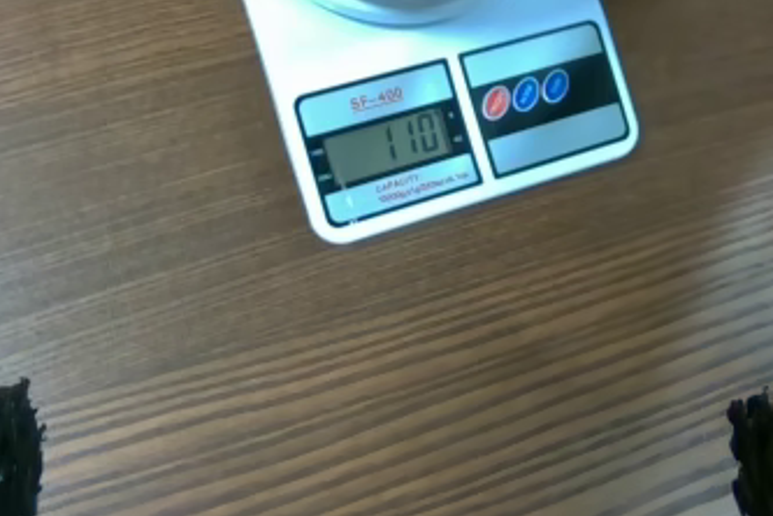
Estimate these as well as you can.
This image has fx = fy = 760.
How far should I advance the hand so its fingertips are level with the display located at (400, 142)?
Looks like 21.5 centimeters.
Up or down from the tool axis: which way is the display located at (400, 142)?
The gripper should go down.
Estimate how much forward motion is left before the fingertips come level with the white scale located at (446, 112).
Estimated 22.5 centimeters.
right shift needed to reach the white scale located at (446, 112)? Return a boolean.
true
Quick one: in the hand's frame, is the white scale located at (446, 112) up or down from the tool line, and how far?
Move 4.7 centimeters down.
